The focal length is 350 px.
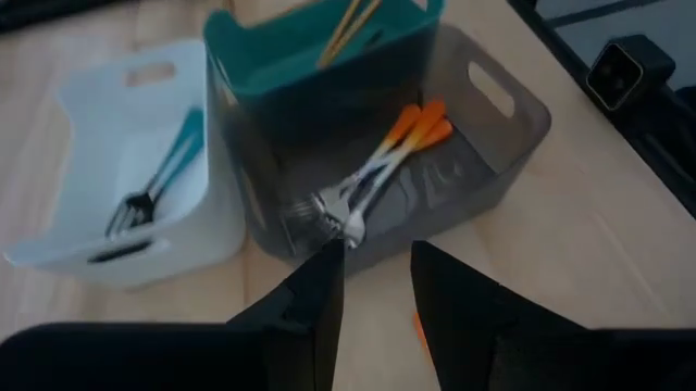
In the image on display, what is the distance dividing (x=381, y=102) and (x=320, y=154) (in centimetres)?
7.6

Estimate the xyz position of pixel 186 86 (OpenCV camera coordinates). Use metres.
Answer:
(-0.162, -0.112, 0.347)

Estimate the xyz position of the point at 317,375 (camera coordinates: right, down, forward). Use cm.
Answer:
(-0.6, 3.3, 6.5)

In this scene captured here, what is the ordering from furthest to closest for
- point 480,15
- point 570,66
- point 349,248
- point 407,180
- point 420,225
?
point 480,15 > point 570,66 > point 407,180 > point 349,248 > point 420,225

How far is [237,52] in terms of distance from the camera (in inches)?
14.55

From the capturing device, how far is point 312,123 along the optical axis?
32.1 cm

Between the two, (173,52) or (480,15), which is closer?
(173,52)

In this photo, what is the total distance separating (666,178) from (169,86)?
44.0 cm

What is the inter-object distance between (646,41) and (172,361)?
375 mm

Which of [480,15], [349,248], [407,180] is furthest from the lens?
[480,15]

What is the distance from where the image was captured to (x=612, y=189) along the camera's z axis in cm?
27.2

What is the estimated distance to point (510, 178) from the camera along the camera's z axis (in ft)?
0.780

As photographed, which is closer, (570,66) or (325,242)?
(325,242)

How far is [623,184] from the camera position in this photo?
273mm

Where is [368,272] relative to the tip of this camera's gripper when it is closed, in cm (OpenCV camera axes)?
(0.3, 3.5, 15.3)

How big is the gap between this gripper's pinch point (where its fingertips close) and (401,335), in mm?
147

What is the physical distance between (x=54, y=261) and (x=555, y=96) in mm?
416

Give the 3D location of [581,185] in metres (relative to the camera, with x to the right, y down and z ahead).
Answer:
(0.183, -0.011, 0.277)

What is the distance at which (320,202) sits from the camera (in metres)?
0.296

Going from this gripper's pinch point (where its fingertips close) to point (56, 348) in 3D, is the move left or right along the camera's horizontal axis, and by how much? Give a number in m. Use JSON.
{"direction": "left", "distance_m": 0.039}

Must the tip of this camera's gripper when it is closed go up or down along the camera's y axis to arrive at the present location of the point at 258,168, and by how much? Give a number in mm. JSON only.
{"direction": "up", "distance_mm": 45}

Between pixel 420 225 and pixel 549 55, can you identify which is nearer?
pixel 420 225

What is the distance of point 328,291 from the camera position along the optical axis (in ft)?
0.241

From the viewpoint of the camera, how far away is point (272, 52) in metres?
0.395

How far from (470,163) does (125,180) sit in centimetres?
32.2

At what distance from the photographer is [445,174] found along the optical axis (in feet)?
0.977

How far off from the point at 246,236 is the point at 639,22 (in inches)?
75.05
